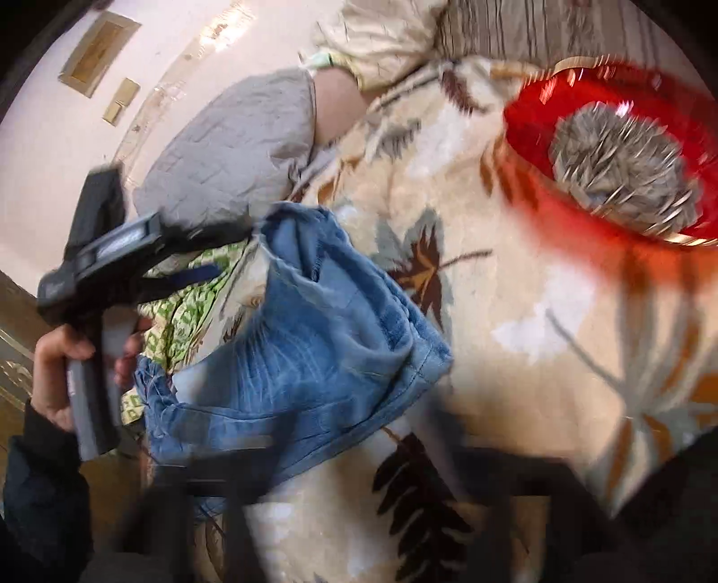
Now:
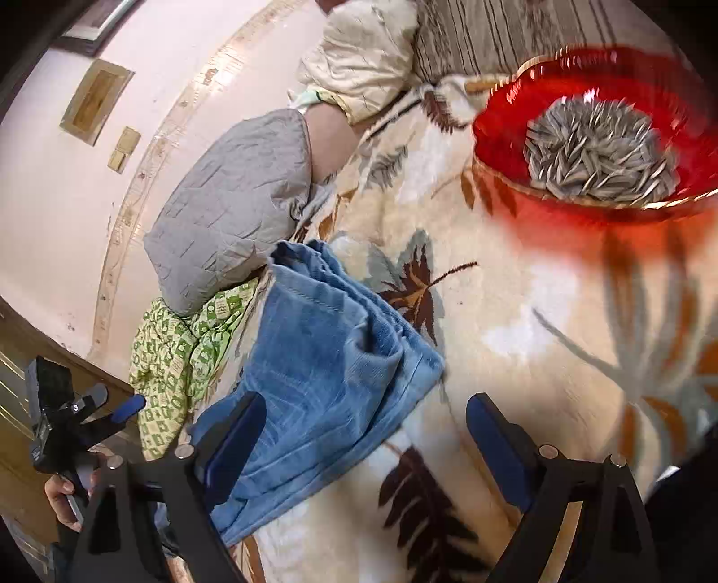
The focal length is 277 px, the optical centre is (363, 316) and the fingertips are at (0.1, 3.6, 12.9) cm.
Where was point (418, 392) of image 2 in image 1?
[426, 382]
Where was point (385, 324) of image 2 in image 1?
[396, 309]
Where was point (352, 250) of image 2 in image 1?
[359, 222]
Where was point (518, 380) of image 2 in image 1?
[526, 380]
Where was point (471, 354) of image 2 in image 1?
[481, 347]
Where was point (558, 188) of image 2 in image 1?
[582, 193]
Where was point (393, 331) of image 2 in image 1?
[405, 319]
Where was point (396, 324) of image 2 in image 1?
[403, 306]
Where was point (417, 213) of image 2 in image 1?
[428, 190]
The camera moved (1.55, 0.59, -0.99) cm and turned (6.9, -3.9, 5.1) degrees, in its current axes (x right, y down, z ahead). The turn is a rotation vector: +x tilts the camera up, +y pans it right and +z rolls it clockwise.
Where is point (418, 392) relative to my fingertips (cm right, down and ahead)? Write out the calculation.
Same point in image 1: (426, 382)
Lens distortion: small
With the camera's turn undone = (426, 382) rotated by (-6.9, 3.9, -5.1) degrees = (456, 413)
Parallax in x = 456 - 418 = 38 px
Pixels from centre = 456 - 363 = 93 px
Depth = (focal length × move right - pixels from centre × move ahead) / parallax = (277 × 1.55 - 93 × (-0.99)) / 38 = (429.35 - (-92.07)) / 38 = 521.42 / 38 = 13.7 cm
Right of the camera ≈ 2.8 cm
Down from the camera ≈ 3.9 cm
Offset = (right, down, depth) - fingertips = (2.8, 3.9, 13.7) - (0.1, 3.6, 12.9) = (2.7, 0.3, 0.8) cm
Is that point where the fingertips would close? maybe
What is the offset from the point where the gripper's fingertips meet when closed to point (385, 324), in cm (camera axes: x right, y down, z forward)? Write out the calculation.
Same point in image 1: (396, 309)
Lens distortion: small
With the camera's turn undone = (396, 309) rotated by (-6.9, 3.9, -5.1) degrees = (416, 339)
Parallax in x = 416 - 385 = 31 px
Pixels from centre = 416 - 363 = 53 px
Depth = (focal length × move right - pixels from centre × move ahead) / parallax = (277 × 1.55 - 53 × (-0.99)) / 31 = (429.35 - (-52.47)) / 31 = 481.82 / 31 = 15.5 cm
Right of the camera = (x - centre x) × depth / focal length = (385 - 363) × 15.5 / 277 = 1.2 cm
Down from the camera = (y - centre y) × depth / focal length = (324 - 316) × 15.5 / 277 = 0.4 cm
Offset = (right, down, depth) - fingertips = (1.2, 0.4, 15.5) - (0.1, 3.6, 12.9) = (1.1, -3.2, 2.6) cm
Is that point where the fingertips would close? no
